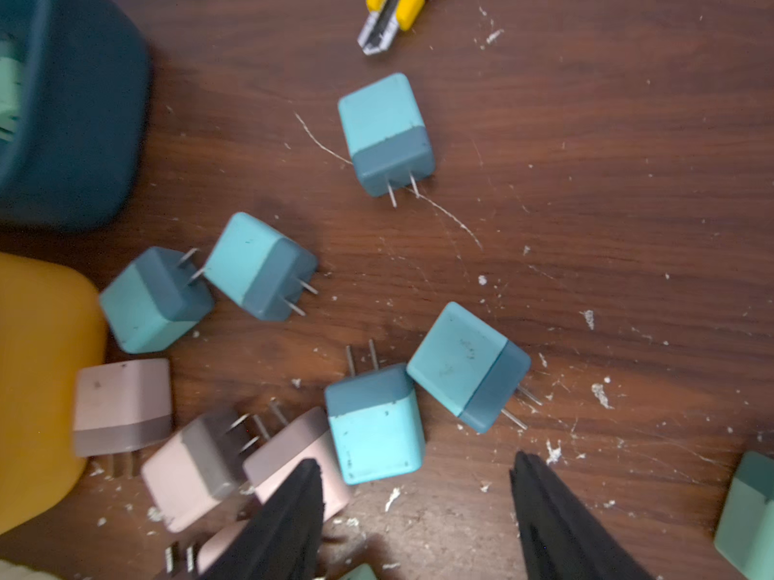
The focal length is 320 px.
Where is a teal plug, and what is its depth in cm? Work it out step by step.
Pixel: (375, 432)
Edges: (328, 419), (416, 401)
Size in the image = sqrt((416 - 328)^2 + (419 - 401)^2) = 90 px
True size: about 4.5 cm
Depth = focal length * true size / size in the image = 320 * 4.5 / 90 = 16.0 cm
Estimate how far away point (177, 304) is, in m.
0.19
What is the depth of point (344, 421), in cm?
16.3
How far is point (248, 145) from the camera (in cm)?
23.0
